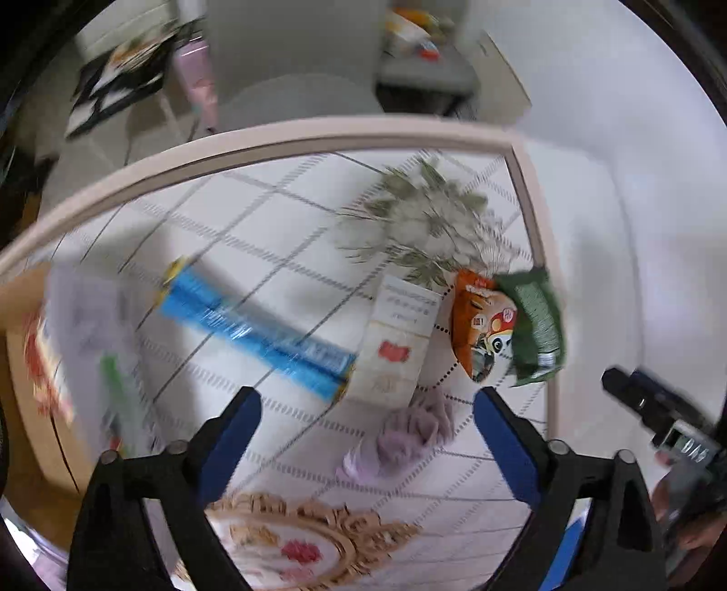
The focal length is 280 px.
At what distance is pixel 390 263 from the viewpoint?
0.725 ft

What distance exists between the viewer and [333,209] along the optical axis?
0.21 m

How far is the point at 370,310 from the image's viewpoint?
0.713 feet

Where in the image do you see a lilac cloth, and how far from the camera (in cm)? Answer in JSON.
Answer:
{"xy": [411, 434], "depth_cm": 21.2}

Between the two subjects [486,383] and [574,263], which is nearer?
[486,383]

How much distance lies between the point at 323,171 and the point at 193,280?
137mm

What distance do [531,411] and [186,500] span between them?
31.2 cm

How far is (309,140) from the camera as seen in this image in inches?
8.20

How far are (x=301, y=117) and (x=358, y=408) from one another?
1.897ft

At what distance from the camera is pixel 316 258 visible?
0.21 meters

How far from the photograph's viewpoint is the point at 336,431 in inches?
8.27

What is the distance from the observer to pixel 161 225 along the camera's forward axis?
0.18 metres

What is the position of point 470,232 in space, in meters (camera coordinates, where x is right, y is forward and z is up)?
(0.096, 0.237, 0.070)

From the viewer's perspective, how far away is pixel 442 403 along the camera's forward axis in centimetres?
22.8

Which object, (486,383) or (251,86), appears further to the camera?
(251,86)

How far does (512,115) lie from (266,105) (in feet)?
2.09

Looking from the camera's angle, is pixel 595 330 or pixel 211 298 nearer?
pixel 211 298

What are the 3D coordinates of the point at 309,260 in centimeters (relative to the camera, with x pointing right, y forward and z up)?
(-4.2, 20.9, 3.7)
